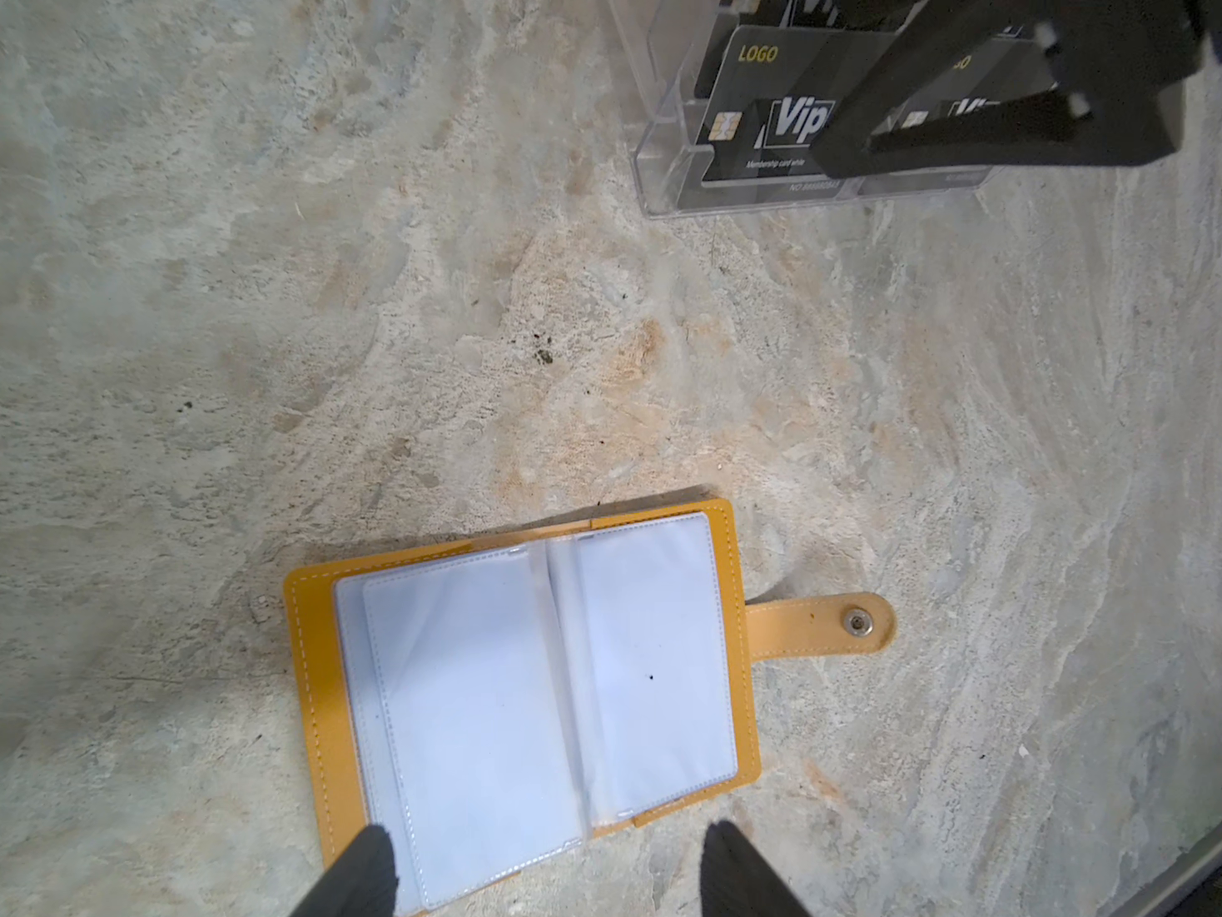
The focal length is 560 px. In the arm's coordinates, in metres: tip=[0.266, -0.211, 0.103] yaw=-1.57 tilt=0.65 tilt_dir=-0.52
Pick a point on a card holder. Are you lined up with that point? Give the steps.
Card holder: pixel (527, 683)
Spot straight below the gripper: (457, 722)
Offset right in the picture ≈ 0.023 m
Offset up in the picture ≈ 0.009 m
Picture right, in the arm's axes = (cos(yaw), sin(yaw)) = (cos(-1.57), sin(-1.57)) = (0.001, -1.000)
Picture up, in the arm's axes = (-sin(yaw), cos(yaw)) = (1.000, 0.001)
Move = offset right · picture right + offset up · picture up = 0.023 · (0.001, -1.000) + 0.009 · (1.000, 0.001) = (0.009, -0.023) m
New position = tip + move = (0.266, -0.211) + (0.009, -0.023) = (0.275, -0.234) m
Length of the move = √(0.009² + (-0.023)²) = 0.025 m
Lined up (within 0.02 m)? 0.025 ≥ 0.02, so no
